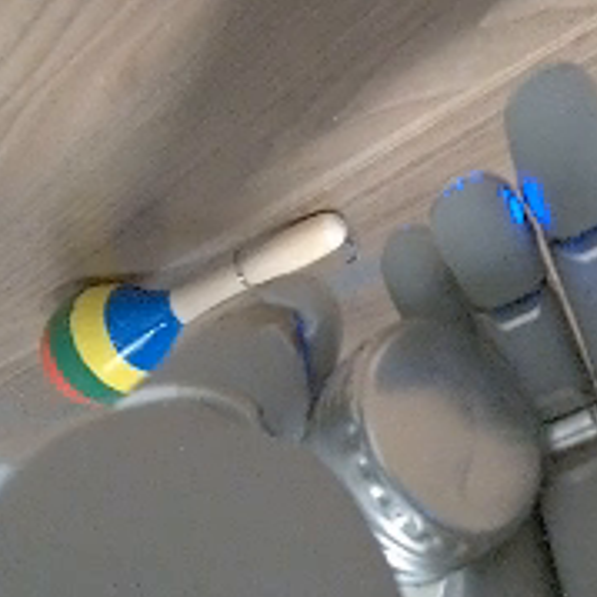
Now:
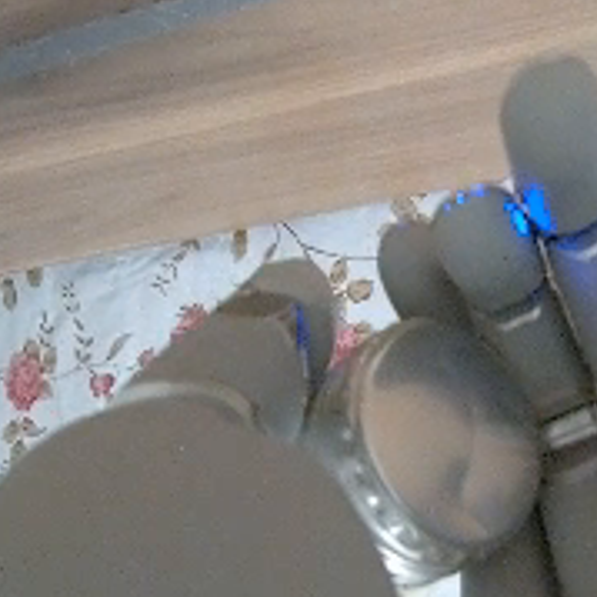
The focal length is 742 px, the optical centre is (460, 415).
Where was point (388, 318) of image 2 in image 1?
out of view
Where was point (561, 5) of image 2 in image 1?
out of view
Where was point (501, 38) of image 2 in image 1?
out of view
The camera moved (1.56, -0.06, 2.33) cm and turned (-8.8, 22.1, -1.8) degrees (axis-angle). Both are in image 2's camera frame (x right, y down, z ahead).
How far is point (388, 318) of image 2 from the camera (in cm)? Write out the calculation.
Same point in image 1: out of view, so can't triangulate
Estimated depth ≈ 56.2 cm
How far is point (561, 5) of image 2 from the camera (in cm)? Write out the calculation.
Same point in image 1: out of view, so can't triangulate
Estimated depth ≈ 31.5 cm
